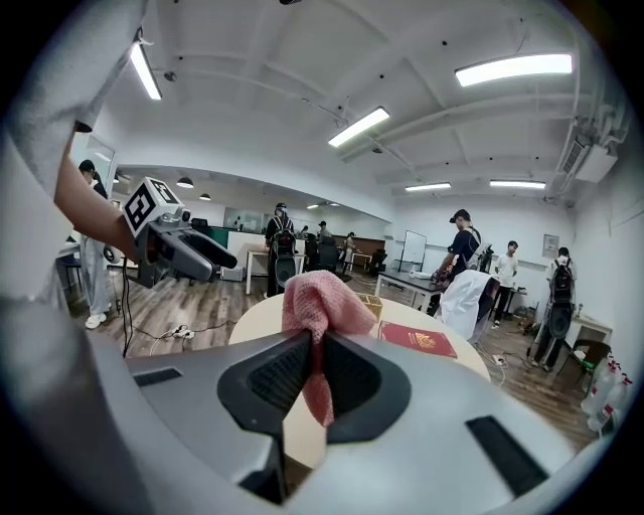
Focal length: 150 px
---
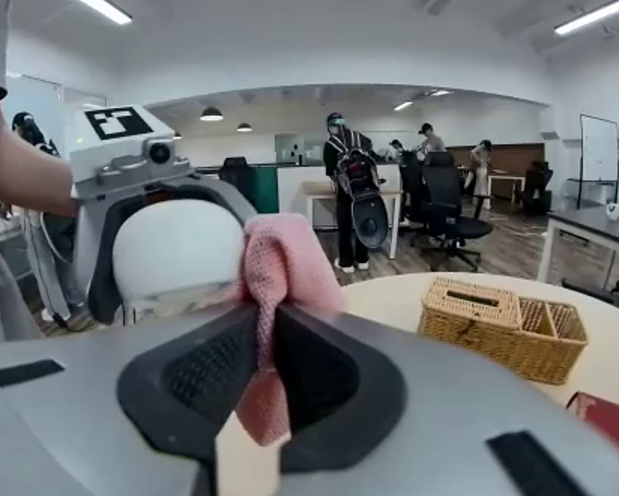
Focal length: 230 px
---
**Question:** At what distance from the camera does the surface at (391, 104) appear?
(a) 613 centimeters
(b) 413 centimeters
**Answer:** b

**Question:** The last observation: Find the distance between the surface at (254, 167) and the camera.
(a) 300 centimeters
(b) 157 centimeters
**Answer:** a

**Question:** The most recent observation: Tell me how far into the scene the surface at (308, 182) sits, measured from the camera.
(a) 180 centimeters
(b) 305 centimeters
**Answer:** b

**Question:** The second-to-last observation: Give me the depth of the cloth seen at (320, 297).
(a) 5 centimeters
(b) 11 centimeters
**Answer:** b

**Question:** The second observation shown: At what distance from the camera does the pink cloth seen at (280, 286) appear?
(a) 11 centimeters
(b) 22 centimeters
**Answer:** a

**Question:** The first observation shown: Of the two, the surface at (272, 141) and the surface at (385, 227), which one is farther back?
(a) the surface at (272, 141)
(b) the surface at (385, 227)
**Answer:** b

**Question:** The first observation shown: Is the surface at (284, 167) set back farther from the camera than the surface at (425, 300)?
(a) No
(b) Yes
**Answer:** b

